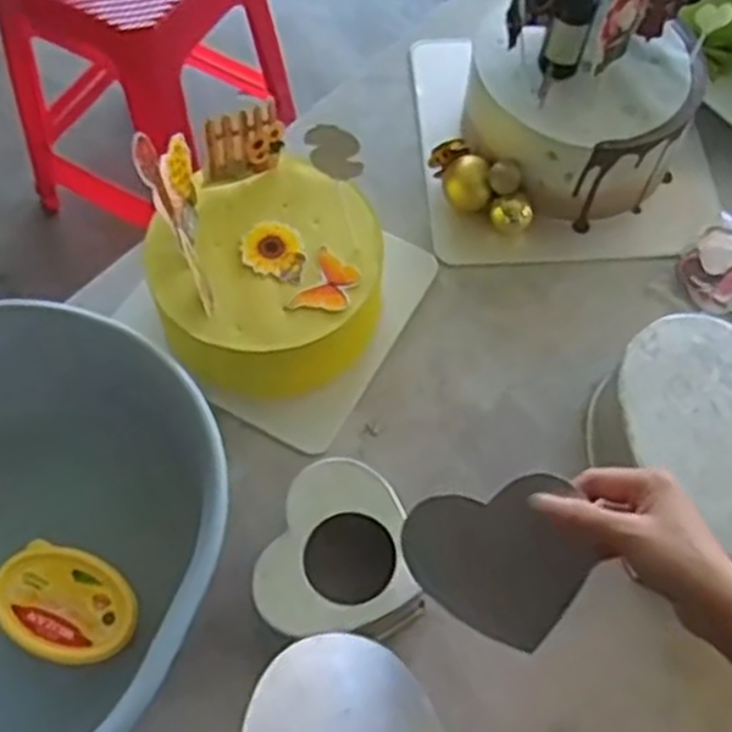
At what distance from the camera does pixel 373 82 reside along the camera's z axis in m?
0.823

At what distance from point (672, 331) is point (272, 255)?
0.300 metres

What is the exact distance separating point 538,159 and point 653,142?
93mm

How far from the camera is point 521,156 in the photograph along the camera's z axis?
0.723m

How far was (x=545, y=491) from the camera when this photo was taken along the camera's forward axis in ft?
1.626

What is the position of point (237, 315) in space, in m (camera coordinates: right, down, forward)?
(-0.092, -0.037, 0.641)

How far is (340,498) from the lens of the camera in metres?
0.588

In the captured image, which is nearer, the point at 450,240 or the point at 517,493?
the point at 517,493

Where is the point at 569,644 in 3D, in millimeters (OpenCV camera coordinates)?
(140, 191, 617)

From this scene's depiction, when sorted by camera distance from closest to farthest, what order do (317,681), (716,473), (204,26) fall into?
(317,681) → (716,473) → (204,26)

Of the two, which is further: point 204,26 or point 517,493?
point 204,26

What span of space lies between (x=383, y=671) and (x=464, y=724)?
173 millimetres

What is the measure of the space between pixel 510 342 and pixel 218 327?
25.1cm

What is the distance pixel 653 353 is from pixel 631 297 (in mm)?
123

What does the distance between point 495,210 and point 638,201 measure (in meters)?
0.132

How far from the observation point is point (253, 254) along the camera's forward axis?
2.170 feet

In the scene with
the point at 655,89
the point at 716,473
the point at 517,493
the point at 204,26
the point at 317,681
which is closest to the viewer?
the point at 317,681

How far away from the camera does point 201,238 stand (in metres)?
0.663

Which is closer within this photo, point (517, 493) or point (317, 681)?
point (317, 681)

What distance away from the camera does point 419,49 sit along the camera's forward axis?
85.8cm

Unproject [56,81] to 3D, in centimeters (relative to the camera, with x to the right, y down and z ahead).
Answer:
(-53.5, -49.5, 154.1)

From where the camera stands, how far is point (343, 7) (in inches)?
70.58

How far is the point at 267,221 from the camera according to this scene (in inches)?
26.61
